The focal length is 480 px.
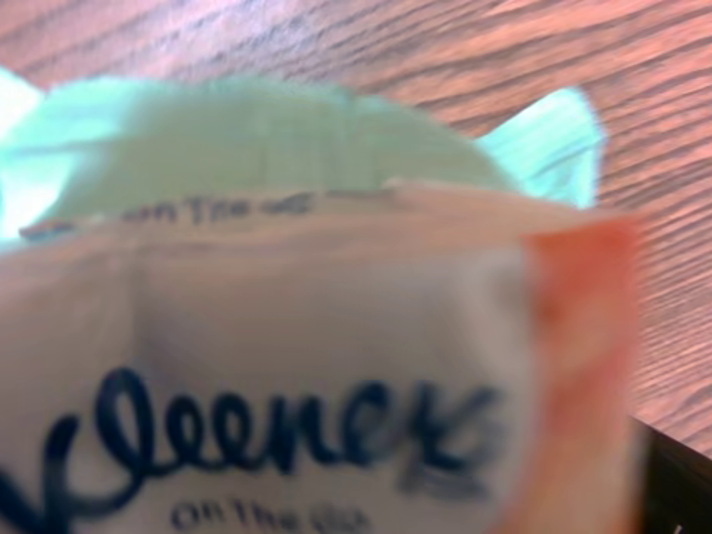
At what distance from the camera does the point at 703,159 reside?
0.17 metres

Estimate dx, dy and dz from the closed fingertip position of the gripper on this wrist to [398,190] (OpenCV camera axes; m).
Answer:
(0.019, -0.058, 0.056)

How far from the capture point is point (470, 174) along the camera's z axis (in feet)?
0.52

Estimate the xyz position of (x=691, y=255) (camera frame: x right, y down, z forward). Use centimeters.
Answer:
(12.5, -0.4, 18.4)

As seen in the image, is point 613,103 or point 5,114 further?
point 613,103

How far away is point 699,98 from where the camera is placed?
168mm

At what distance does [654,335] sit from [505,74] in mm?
117

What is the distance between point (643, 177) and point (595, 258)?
32mm

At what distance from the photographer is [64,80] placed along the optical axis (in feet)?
0.43

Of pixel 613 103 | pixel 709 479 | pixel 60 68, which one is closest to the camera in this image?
pixel 709 479

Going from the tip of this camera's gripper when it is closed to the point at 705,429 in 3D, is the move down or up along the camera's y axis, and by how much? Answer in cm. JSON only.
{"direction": "down", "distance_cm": 3.5}

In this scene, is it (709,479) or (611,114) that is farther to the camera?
(611,114)

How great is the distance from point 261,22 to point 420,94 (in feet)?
0.17

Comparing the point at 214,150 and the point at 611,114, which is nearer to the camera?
the point at 214,150

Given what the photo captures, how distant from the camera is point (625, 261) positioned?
0.18 metres

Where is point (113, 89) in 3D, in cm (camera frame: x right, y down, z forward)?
(-7.0, -5.1, 13.5)

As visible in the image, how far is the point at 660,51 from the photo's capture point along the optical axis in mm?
161

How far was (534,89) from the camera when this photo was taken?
15.7cm

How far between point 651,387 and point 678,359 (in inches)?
0.59

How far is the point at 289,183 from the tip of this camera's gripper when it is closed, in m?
0.08

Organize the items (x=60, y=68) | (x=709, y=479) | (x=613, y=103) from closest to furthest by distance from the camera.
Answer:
1. (x=709, y=479)
2. (x=60, y=68)
3. (x=613, y=103)

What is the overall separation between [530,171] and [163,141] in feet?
0.39

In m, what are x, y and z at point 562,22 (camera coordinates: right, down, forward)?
(0.064, -0.076, 0.153)

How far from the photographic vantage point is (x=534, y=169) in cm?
16.4

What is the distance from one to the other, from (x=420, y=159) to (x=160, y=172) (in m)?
0.08

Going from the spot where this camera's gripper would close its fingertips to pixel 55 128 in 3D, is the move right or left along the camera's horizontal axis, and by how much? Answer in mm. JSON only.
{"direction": "left", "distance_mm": 81}

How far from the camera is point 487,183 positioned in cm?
16.1
